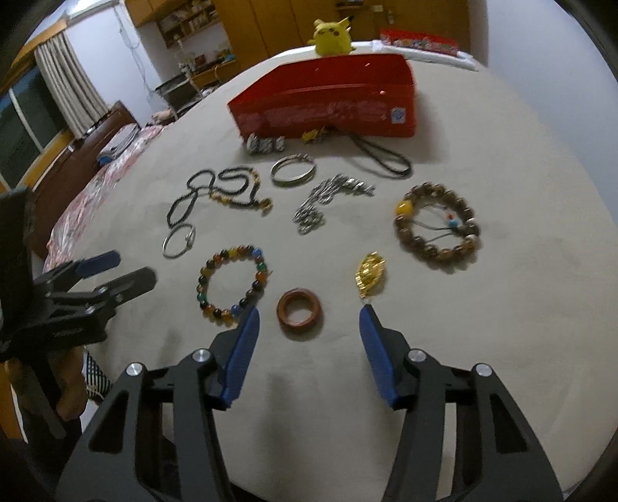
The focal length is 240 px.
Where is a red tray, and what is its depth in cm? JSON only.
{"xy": [363, 95], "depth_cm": 21.4}
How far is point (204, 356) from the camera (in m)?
0.069
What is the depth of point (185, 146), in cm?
38.4
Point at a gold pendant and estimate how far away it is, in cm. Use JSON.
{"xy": [370, 270], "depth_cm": 15.4}
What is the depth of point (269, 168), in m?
0.258
